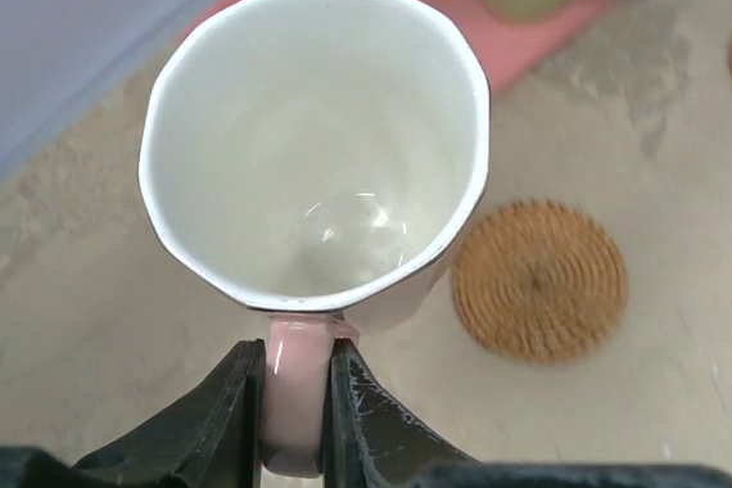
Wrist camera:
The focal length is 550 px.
If I poke the tan coaster at column 540, row 276 on its left side, will it slide toward the centre of the photo? no
If the arm reached for the image centre instead of the tan coaster at column 540, row 276, which way would it be off from the tan coaster at column 540, row 276, left or right? left
